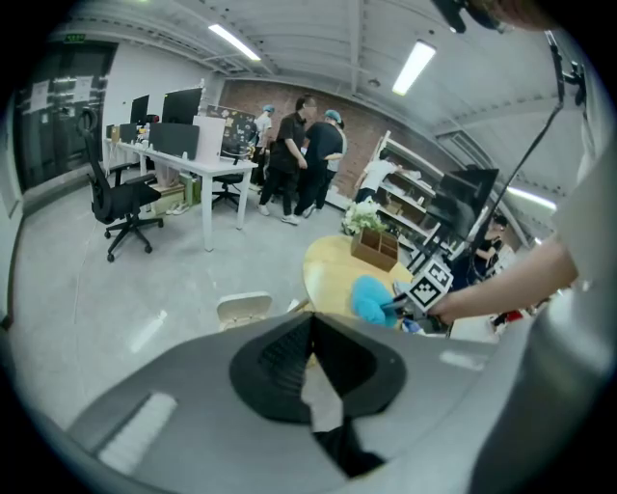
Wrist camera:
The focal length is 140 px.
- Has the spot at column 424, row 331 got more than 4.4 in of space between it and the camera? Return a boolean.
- true
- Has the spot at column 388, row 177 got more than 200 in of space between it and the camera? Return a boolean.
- false
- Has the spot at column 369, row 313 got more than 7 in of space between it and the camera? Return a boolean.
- true
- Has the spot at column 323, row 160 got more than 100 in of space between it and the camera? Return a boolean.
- false
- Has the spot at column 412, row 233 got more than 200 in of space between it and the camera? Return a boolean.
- false
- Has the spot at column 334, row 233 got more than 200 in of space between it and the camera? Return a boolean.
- false
